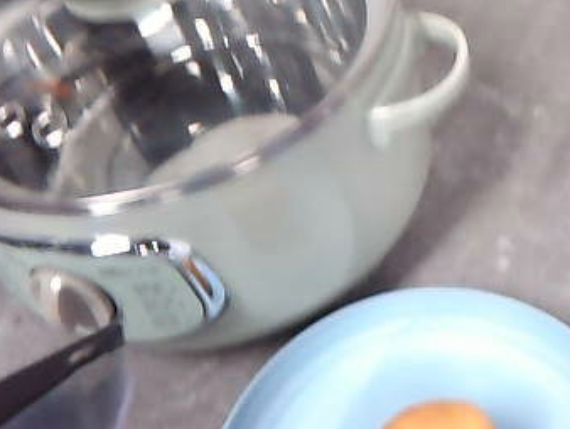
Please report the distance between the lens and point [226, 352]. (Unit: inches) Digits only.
16.6
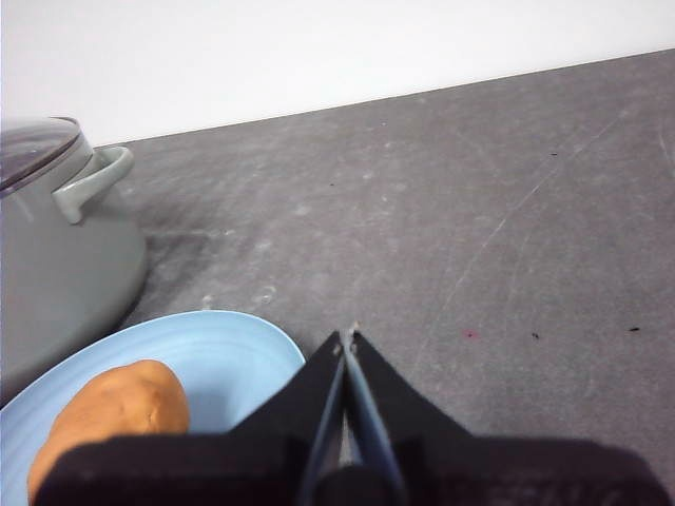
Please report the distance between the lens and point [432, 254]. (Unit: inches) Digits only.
14.5
